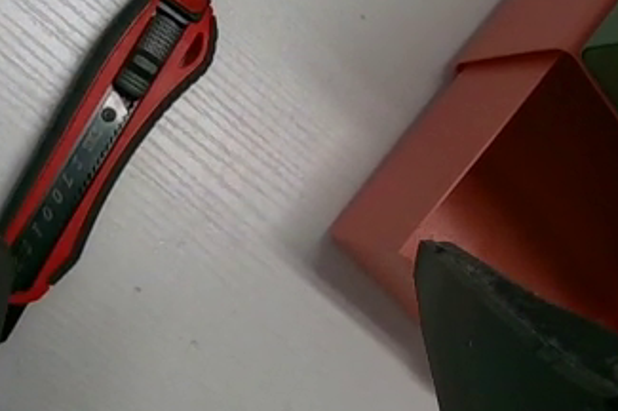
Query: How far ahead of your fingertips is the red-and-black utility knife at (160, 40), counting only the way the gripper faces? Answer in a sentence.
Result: For the fingertips to be even with the red-and-black utility knife at (160, 40), the arm must advance 136 millimetres.
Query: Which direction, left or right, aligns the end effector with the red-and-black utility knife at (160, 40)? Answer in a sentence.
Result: From the hand's current position, the red-and-black utility knife at (160, 40) is to the left.
